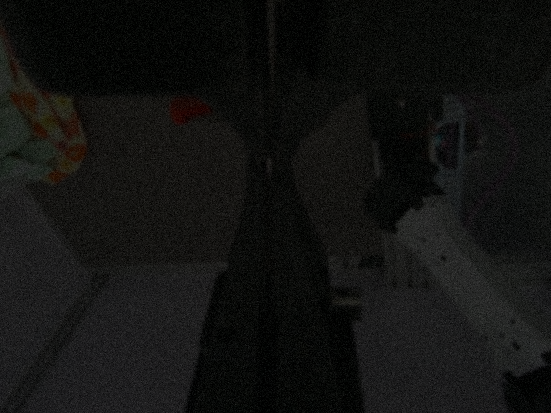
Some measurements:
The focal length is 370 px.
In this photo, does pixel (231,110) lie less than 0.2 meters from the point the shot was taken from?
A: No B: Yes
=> B
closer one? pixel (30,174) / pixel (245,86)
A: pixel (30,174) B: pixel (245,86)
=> B
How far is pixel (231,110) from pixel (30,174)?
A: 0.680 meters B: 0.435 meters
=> A
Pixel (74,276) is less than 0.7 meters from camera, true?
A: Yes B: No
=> B
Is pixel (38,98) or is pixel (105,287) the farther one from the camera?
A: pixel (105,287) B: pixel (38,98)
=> A
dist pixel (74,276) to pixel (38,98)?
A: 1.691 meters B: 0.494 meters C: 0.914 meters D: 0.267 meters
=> B
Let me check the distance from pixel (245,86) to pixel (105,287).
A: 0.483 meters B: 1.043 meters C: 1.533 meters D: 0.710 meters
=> B
